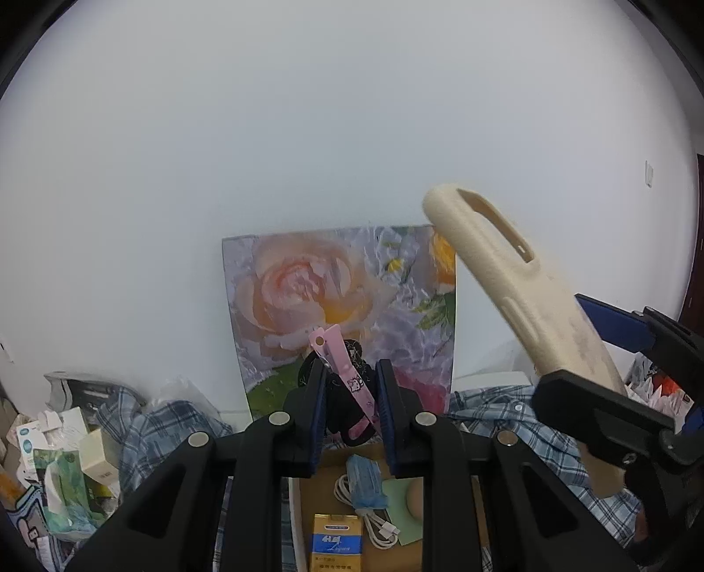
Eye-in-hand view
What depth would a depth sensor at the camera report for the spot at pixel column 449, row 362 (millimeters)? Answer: ~367 mm
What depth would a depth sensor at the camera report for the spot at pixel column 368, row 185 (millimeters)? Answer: ~321 mm
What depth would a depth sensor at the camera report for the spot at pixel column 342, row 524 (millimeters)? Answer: ~223 mm
